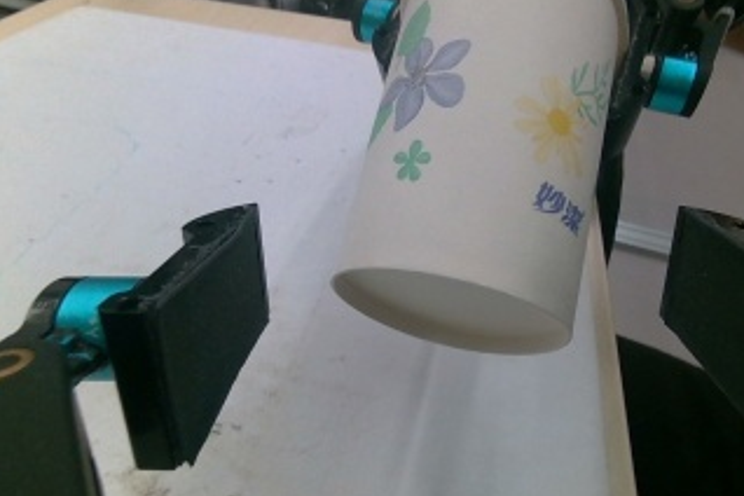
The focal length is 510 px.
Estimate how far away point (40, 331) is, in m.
0.075
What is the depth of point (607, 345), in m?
0.257
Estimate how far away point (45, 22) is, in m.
0.480
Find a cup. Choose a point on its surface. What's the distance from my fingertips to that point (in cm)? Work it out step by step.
Where the fingertips would meet: pixel (462, 260), depth ≈ 11.4 cm
Cup: pixel (473, 157), depth ≈ 10.2 cm
Ahead = object depth - fingertip depth = 10.2 - 11.4 = -1.2 cm
Right of the fingertips ≈ 0.1 cm
Down from the fingertips ≈ -2.1 cm
Straight-line distance = √(ahead² + right² + down²) = √((-1.2)² + 0.1² + (-2.1)²) = 2.4 cm
